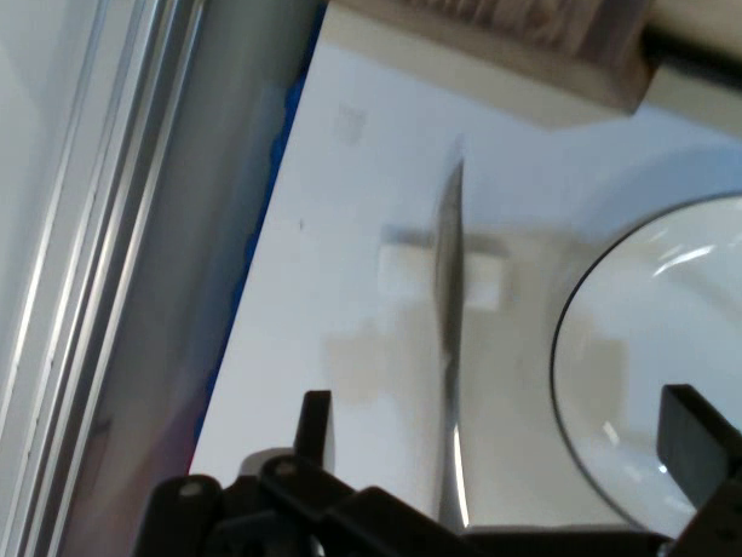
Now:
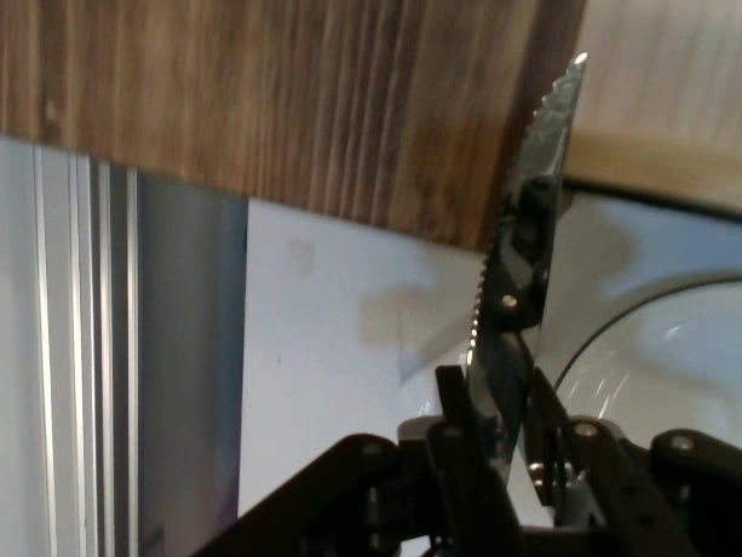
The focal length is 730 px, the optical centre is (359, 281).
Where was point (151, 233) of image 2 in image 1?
[193, 96]
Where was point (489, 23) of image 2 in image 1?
out of view
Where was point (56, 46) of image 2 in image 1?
out of view
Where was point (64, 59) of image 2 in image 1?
out of view
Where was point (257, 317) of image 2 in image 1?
[289, 179]
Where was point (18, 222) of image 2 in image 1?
[68, 44]
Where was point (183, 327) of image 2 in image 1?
[190, 215]
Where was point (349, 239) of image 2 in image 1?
[404, 113]
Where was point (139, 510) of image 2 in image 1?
[107, 372]
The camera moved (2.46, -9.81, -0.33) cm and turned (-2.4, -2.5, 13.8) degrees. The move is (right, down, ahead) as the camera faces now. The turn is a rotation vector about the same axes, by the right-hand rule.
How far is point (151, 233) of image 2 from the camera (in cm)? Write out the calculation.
Same point in image 1: (193, 96)
Lens distortion: small
With the camera's turn undone = (193, 96) rotated by (2.4, 2.5, -13.8) degrees = (182, 107)
Parallax in y = 107 - 233 = -126 px
Pixels from centre = 107 - 281 = -174 px
Depth = (focal length * move down - pixels from centre * move ahead) / parallax = (730 * (-9.81) - (-174) * (-0.33)) / (-126) = (-7161.3 - 57.42) / (-126) = -7218.72 / (-126) = 57.3 cm
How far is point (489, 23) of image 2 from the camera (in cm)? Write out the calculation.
Same point in image 1: out of view, so can't triangulate
Depth by eye ≈ 24.2 cm
